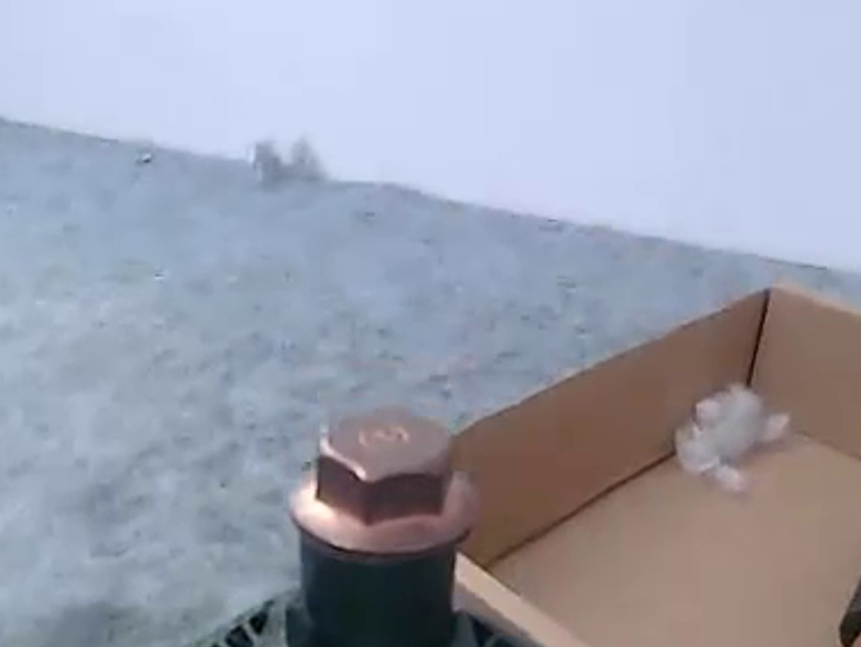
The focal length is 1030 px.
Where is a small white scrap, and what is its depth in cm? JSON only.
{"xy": [729, 430], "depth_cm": 27.0}
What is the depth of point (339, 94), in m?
0.506
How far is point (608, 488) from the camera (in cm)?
26.2
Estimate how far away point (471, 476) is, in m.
0.224
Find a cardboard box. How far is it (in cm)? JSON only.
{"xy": [594, 430], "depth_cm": 25.0}
